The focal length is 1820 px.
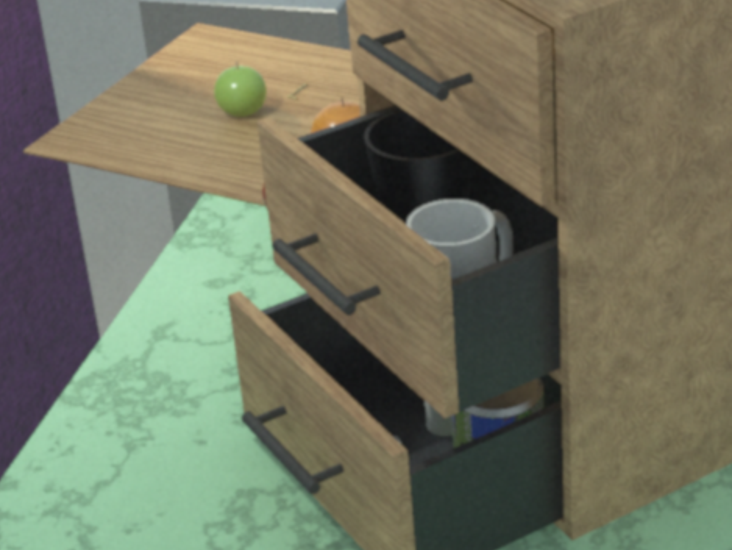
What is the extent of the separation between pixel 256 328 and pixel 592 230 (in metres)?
0.32

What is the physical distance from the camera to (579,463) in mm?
1428

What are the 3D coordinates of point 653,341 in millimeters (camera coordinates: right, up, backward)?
(223, -52, -1410)

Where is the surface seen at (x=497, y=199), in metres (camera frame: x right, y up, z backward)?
(0.111, 0.064, -1.538)

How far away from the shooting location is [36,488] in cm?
157.6

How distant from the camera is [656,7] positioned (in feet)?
4.12

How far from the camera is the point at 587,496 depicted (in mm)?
1451

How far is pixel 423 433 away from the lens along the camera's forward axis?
157.7cm

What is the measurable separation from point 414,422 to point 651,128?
404 mm

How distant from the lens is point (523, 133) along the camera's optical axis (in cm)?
129.1

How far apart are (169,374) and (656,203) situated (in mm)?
556

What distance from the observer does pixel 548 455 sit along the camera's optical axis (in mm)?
1431

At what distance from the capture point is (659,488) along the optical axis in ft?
4.90

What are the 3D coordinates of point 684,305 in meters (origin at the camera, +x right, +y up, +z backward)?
(0.248, -0.024, -1.410)

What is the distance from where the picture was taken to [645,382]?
4.679 ft
